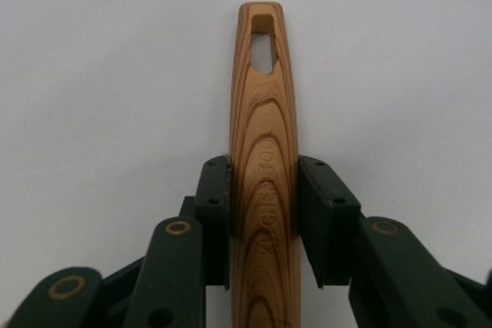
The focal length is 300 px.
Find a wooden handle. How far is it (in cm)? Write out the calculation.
Pixel: (264, 123)
Opposite edges: (233, 165), (297, 165)
Apparent size = 297 − 233 = 64 px
Real size ≈ 1.9 cm
Distance = focal length × real size / apparent size = 300 × 1.9 / 64 = 8.9 cm
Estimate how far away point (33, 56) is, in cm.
11.3
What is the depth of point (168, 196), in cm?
10.8
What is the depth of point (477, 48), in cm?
10.9
